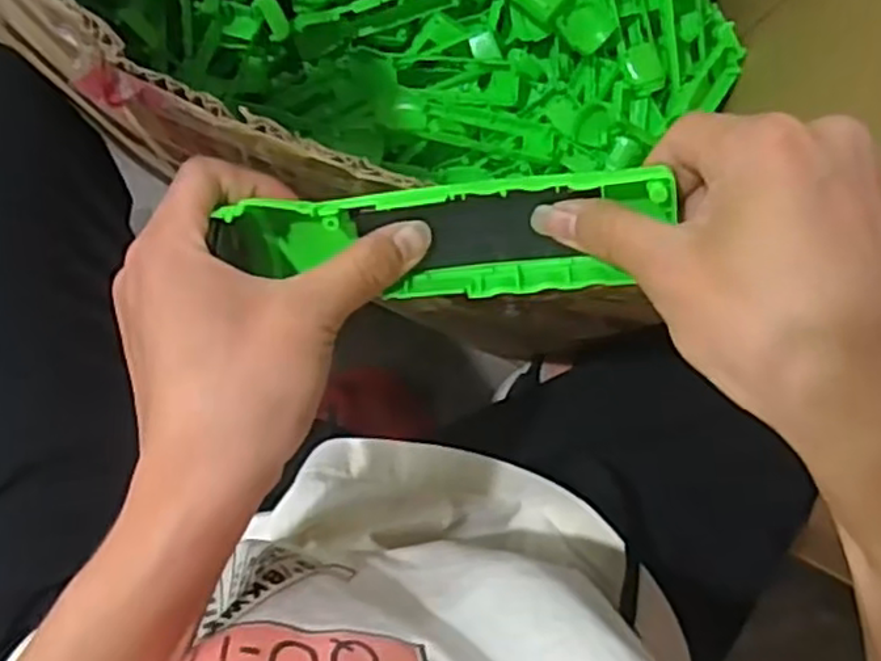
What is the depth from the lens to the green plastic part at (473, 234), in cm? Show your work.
Edges: (210, 252), (680, 213)
Actual span across the view ≈ 17.0 cm
Span in the image = √((680 − 210)² + (252 − 213)²) = 472 px
Focal length ≈ 840 px
Distance = focal length × actual span ÷ span in the image = 840 × 17.0 ÷ 472 = 30.3 cm
